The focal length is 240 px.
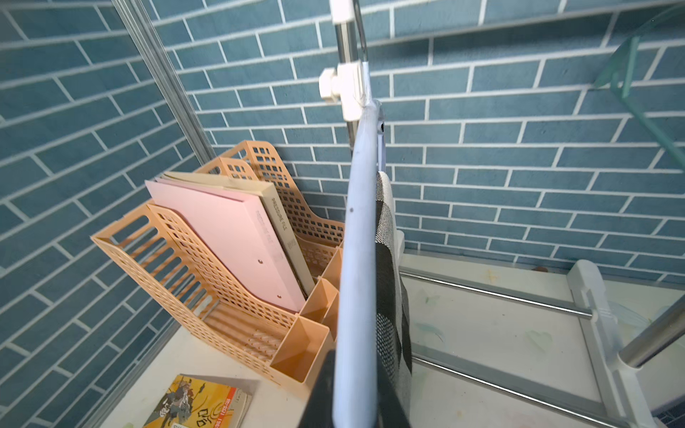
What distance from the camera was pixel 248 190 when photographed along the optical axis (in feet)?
1.056

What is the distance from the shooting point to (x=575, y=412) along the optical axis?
32.4cm

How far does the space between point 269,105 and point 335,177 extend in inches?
8.00

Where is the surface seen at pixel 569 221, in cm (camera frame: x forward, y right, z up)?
(46.6, 43.4, 0.2)

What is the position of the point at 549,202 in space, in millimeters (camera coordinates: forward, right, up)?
(457, 388, 35)

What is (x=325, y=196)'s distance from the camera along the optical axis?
0.625 metres

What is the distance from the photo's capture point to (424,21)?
1.174 ft

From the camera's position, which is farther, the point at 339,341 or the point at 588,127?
the point at 588,127

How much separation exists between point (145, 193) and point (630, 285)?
3.194 feet

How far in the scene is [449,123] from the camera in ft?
1.408

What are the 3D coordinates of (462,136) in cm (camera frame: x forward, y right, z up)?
(43.6, 21.1, 14.4)

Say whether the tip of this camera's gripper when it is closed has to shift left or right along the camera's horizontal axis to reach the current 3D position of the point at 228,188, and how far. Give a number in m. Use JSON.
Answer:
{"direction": "left", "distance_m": 0.161}

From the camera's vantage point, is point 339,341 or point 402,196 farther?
point 402,196

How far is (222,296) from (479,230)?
593mm

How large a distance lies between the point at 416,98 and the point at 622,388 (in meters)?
0.495

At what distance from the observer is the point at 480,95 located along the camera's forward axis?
0.390 meters

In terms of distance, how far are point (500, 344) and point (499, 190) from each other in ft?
0.875

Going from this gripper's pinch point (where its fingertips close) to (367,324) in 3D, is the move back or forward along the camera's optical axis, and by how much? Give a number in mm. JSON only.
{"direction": "back", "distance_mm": 32}

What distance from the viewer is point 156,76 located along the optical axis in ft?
1.713

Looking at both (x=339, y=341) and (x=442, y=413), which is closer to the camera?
(x=339, y=341)

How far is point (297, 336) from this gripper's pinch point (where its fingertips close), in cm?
35.4

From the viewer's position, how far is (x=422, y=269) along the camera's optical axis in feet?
1.870

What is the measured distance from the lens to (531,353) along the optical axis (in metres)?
0.412

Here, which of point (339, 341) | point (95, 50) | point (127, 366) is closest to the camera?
point (339, 341)

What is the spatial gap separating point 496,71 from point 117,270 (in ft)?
2.526

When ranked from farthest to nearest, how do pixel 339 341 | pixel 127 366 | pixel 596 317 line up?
pixel 127 366 > pixel 596 317 > pixel 339 341

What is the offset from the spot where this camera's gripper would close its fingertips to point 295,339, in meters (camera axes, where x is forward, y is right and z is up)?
(0.313, -0.086, -0.135)
